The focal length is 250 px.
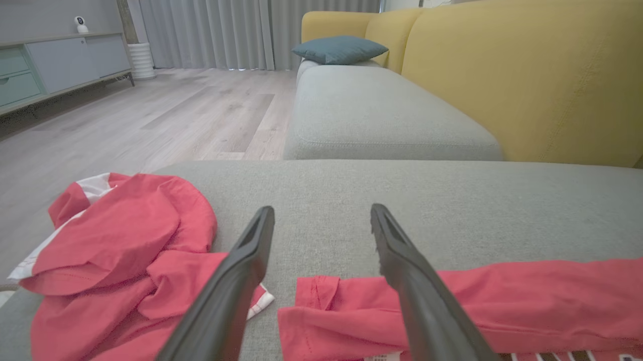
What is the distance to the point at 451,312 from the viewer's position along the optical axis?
5.9 cm

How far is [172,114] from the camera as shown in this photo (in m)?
1.73

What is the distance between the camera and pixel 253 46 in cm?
326.1

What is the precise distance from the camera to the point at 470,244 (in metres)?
0.25

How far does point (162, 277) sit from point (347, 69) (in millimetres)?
1345

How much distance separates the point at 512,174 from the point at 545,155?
0.30 meters

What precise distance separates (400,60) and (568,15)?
3.572 feet

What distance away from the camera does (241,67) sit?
339.7cm

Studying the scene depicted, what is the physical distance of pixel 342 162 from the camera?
1.423 feet

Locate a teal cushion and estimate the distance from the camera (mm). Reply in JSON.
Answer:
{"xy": [339, 48], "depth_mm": 1512}

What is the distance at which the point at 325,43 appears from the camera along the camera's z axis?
62.09 inches

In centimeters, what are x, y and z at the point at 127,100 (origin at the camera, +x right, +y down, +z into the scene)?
(-164.9, -78.0, 202.8)

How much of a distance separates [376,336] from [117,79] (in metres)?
3.51

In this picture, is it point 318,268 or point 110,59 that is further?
point 110,59

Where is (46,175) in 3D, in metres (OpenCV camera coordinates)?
(-1.225, -0.070, 1.032)

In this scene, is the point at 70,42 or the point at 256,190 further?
the point at 70,42

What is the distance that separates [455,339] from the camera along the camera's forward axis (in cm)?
5.3

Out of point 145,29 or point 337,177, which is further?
point 145,29

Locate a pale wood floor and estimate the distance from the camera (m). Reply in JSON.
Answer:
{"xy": [150, 115], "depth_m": 1.710}
